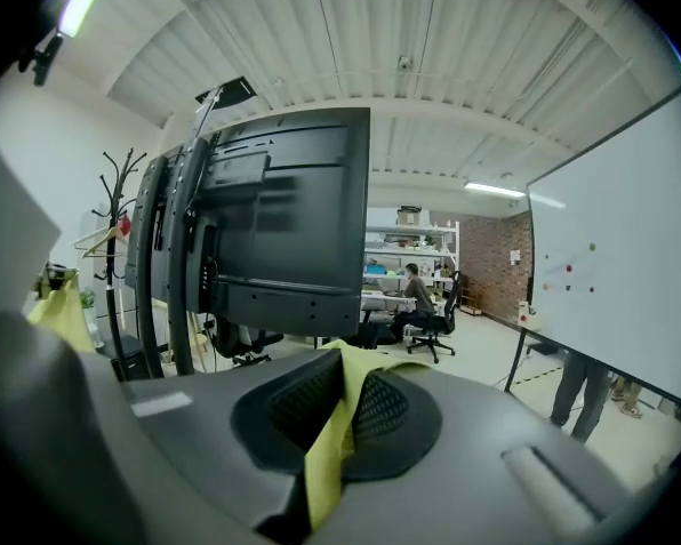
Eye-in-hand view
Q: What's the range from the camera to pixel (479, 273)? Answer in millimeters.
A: 3682 mm
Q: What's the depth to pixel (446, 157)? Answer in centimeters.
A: 205.9 cm
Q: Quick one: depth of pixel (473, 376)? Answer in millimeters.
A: 1494 mm
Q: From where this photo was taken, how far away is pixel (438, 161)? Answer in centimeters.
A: 222.1 cm
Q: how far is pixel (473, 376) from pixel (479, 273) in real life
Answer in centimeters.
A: 319.5 cm
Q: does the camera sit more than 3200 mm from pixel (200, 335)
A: no
